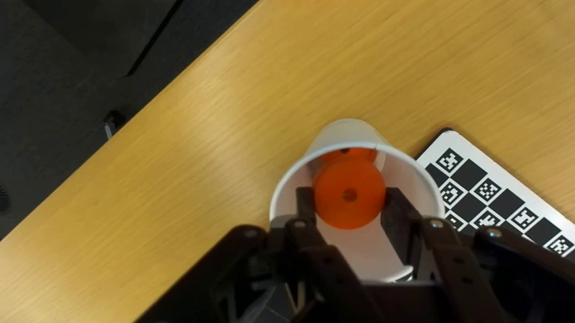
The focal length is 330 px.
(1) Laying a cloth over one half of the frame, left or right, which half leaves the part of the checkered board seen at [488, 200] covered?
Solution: right
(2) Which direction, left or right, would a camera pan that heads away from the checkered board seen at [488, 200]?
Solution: left
